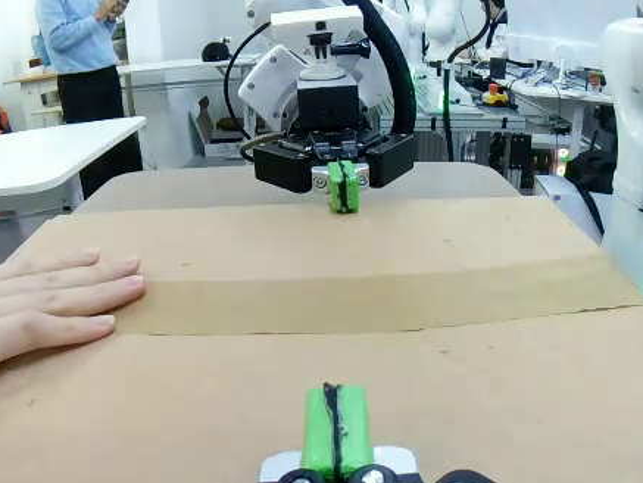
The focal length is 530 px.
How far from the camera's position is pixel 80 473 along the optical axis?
14.6 centimetres

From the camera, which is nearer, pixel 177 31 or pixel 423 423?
pixel 423 423

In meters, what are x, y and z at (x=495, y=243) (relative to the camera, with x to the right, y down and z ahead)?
(0.096, 0.001, 0.285)

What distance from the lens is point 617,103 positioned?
63.8 centimetres

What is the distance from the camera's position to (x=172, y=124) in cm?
379.4

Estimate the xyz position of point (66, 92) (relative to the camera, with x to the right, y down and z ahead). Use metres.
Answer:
(-1.231, -0.742, 2.331)

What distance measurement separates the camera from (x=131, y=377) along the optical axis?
19.1 cm

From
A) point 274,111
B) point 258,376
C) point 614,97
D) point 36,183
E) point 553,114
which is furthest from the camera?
point 553,114

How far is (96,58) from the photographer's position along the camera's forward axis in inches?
91.96

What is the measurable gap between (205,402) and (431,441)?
7.9 cm

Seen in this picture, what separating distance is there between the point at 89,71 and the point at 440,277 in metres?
2.512

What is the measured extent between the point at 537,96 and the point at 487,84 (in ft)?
1.540

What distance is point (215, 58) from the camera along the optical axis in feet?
10.707

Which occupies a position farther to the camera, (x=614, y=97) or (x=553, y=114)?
(x=553, y=114)

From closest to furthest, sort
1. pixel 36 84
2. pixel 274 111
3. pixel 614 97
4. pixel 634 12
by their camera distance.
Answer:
pixel 274 111 < pixel 614 97 < pixel 634 12 < pixel 36 84

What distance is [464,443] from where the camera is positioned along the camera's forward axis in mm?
157

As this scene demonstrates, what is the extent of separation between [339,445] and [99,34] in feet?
8.758

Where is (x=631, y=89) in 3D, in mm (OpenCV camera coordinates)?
(409, -203, 601)

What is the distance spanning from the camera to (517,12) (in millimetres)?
2084

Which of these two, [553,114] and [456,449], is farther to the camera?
[553,114]

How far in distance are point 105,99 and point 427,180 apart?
2.153 metres

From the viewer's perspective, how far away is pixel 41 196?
34.99 inches
